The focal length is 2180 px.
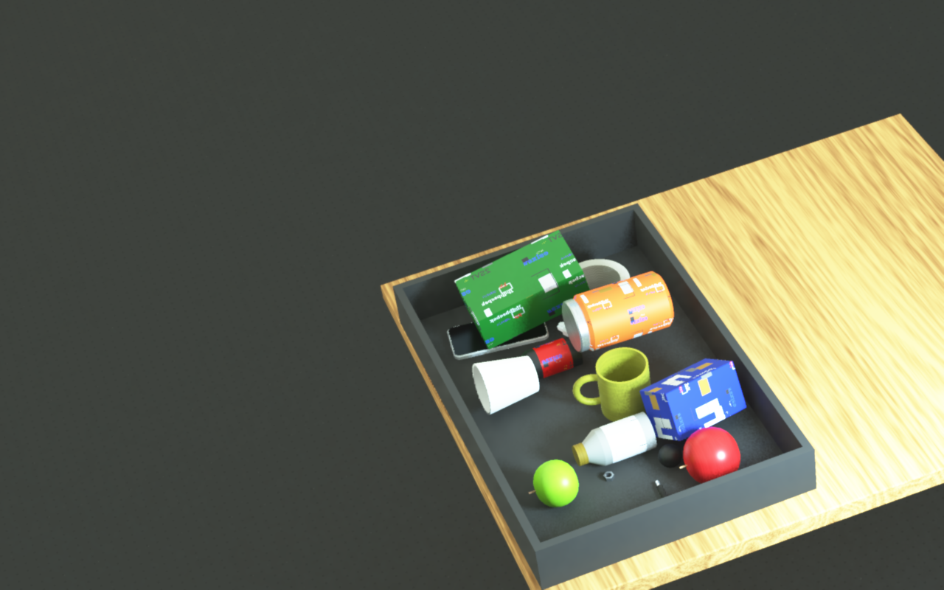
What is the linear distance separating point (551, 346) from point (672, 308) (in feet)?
0.608

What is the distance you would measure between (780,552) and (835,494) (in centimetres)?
93.1

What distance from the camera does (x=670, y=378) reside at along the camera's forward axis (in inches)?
119.10

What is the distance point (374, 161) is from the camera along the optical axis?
4878mm

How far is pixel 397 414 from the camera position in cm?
424.3

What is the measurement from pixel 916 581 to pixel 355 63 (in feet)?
6.774

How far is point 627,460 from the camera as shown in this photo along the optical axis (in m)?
3.023

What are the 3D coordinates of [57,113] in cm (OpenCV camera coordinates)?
(-98.9, -43.4, 520.3)

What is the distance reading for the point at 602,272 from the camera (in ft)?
10.773

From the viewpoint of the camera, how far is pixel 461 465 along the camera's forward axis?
411.1 centimetres

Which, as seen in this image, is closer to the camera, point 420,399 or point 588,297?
point 588,297

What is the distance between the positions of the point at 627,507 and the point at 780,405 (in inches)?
9.85

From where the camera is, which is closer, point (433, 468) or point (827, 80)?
point (433, 468)

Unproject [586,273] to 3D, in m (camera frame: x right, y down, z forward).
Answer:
(0.173, -0.033, 3.283)

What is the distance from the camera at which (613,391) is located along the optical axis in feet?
9.984

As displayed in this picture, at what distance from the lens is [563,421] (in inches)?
122.05

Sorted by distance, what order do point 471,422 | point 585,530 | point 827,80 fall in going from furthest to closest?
point 827,80, point 471,422, point 585,530

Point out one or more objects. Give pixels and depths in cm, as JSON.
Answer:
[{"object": "jar", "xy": [618, 312], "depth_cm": 308.6}, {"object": "box", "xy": [522, 289], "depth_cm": 317.6}]
